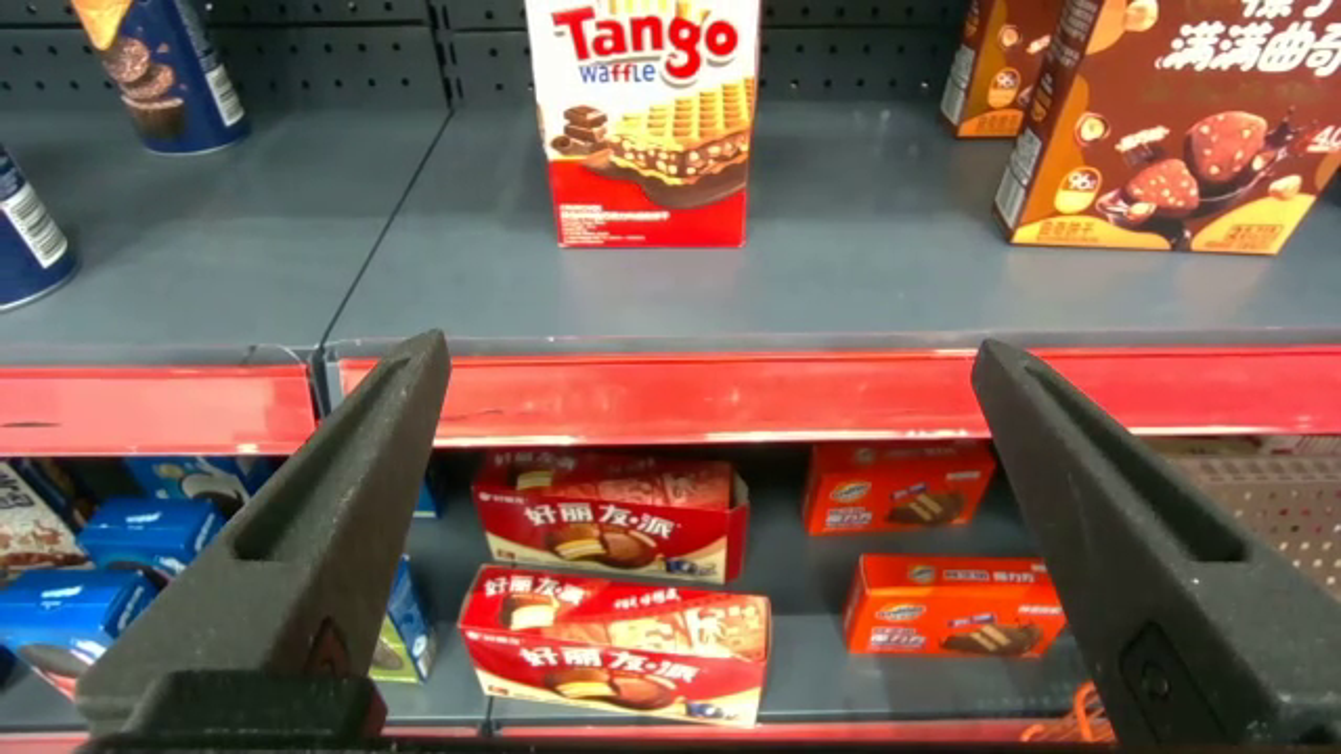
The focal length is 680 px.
Splitting the image down the middle, would the right piece hold more or less of the blue box located at (147, 533) than the left piece?
[A] more [B] less
Answer: [B]
A puck slides from the wafer box located at (933, 606) horizontally toward the left border of the image. Will it go over the image's central vertical line?
[A] yes [B] no
Answer: [A]
A vertical line starts at the photo's centre and slides sideways. To cross the blue box located at (147, 533) before reaching a side edge, which way should it slide, right or left?
[A] right [B] left
Answer: [B]
